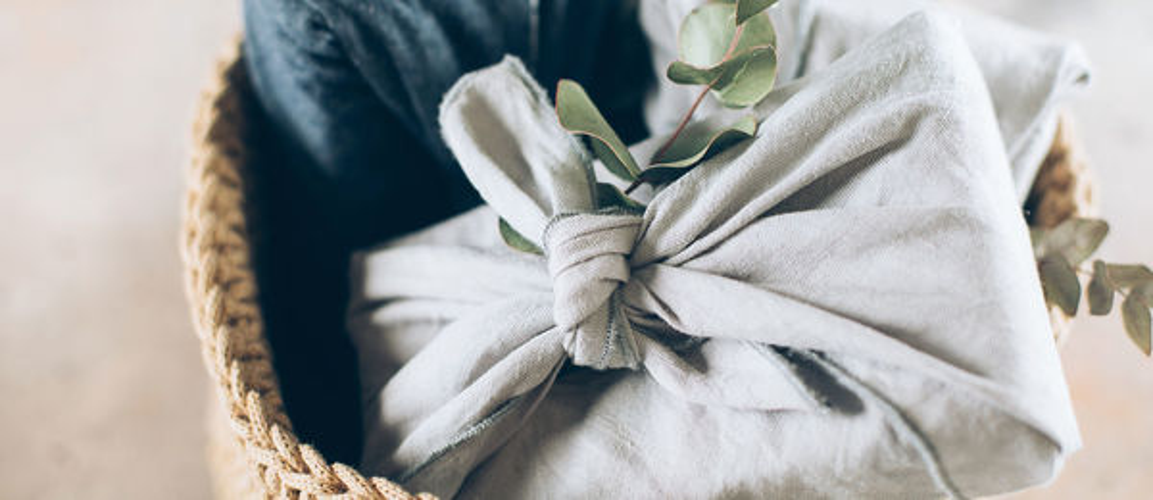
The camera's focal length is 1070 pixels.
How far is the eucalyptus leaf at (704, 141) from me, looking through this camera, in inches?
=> 17.9 in, roughly.
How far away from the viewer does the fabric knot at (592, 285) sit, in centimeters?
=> 41.8 cm.
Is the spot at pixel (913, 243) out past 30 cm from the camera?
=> yep
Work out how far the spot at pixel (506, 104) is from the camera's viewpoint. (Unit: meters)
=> Looks like 0.476 m.
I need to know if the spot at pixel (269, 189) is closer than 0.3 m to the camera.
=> nope
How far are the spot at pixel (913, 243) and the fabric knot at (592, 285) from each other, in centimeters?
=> I'd say 12.4 cm.
